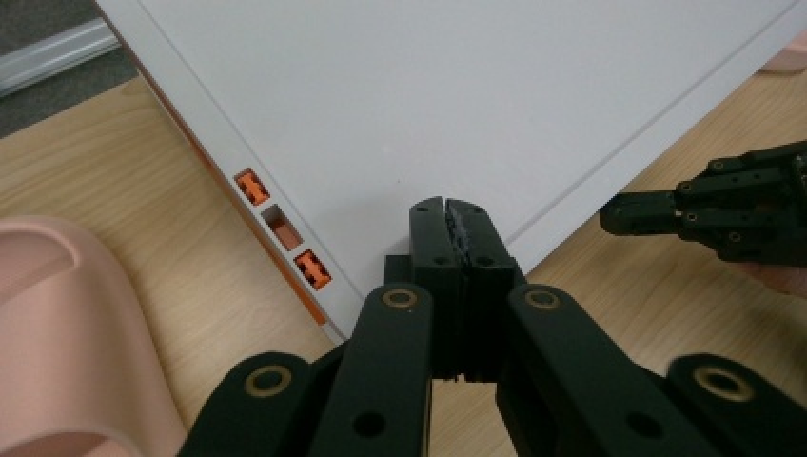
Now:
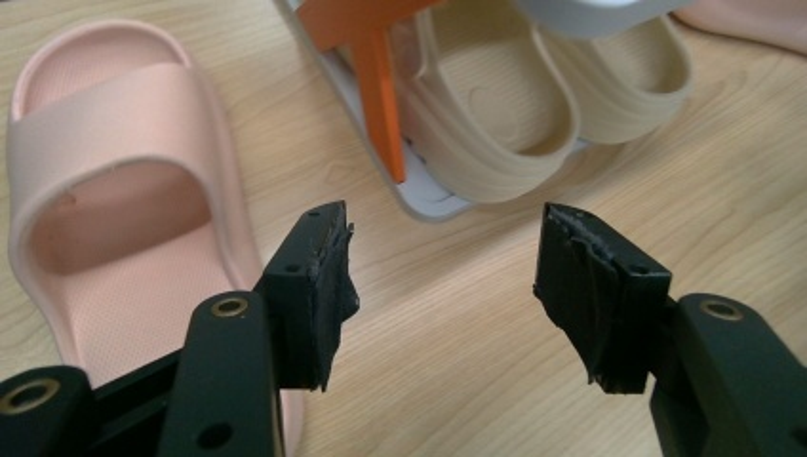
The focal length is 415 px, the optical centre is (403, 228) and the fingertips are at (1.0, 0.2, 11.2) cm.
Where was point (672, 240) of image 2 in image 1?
[615, 312]
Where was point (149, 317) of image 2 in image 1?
out of view
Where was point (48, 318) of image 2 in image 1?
out of view
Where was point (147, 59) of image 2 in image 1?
[36, 264]
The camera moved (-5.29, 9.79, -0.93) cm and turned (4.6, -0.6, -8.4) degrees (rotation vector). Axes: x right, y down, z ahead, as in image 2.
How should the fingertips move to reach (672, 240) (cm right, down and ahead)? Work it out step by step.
Same point in image 1: (615, 312)
Lens distortion: small
With the camera's turn undone = (615, 312) rotated by (-4.6, 0.6, 8.4) degrees = (608, 379)
Disparity in y = 379 - 240 = 139 px
Pixels from centre = 379 - 228 = 151 px
Depth = (focal length × move down - pixels from centre × move ahead) / disparity = (415 × 9.79 - 151 × (-0.93)) / 139 = (4062.85 - (-140.43)) / 139 = 4203.28 / 139 = 30.2 cm
Right of the camera ≈ 19.8 cm
Down from the camera ≈ 0.9 cm
From the fingertips = (right, down, depth) - fingertips = (19.8, 0.9, 30.2) - (1.0, 0.2, 11.2) = (18.8, 0.7, 19.0) cm
Would closing now pinch that exact spot? no
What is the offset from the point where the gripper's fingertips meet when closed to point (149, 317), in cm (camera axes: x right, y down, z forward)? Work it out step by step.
Same point in image 1: out of view, so can't triangulate
Depth ≈ 18.8 cm
Right of the camera ≈ -11.7 cm
Down from the camera ≈ 4.0 cm
From the fingertips = (right, down, depth) - fingertips = (-11.7, 4.0, 18.8) - (1.0, 0.2, 11.2) = (-12.7, 3.8, 7.6) cm
Would closing now pinch that exact spot? no
